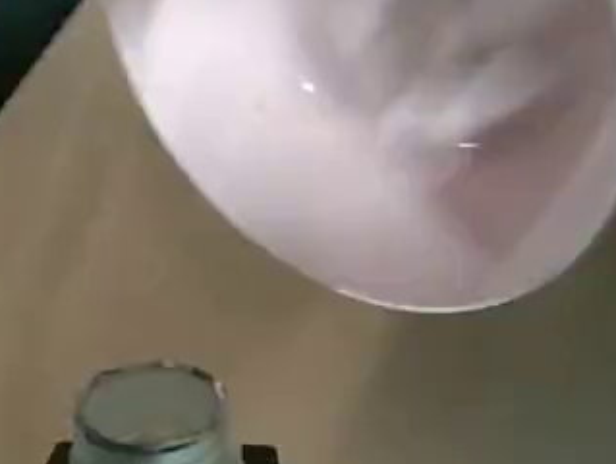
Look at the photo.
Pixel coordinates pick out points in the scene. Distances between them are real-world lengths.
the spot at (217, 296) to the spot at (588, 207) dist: 22.6 centimeters.
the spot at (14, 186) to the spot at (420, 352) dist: 23.0 centimeters.
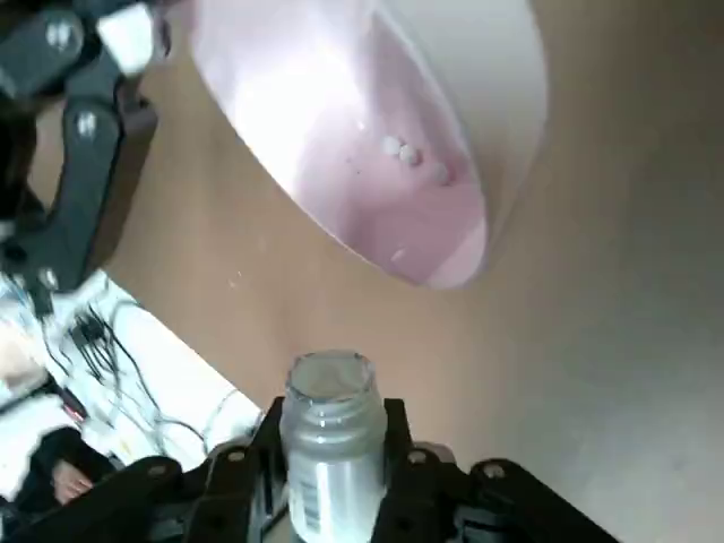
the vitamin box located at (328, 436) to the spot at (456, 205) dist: 9.1 centimeters.
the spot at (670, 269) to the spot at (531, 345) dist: 10.2 centimeters.
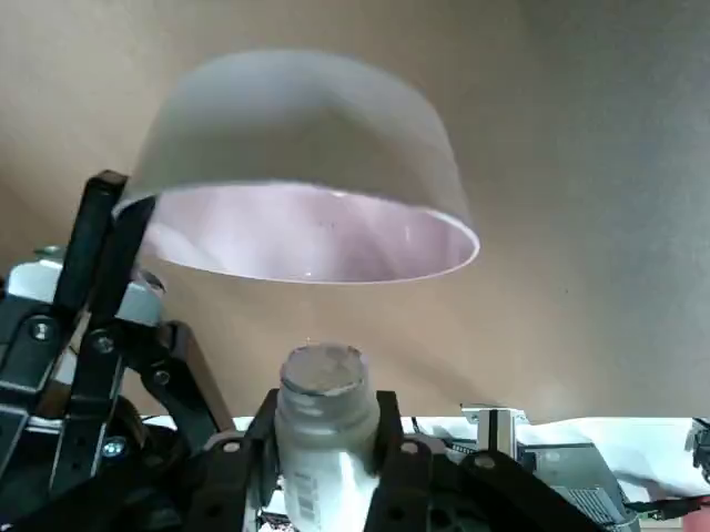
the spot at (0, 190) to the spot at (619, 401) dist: 70.7 centimeters.
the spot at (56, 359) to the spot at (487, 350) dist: 41.3 centimeters.
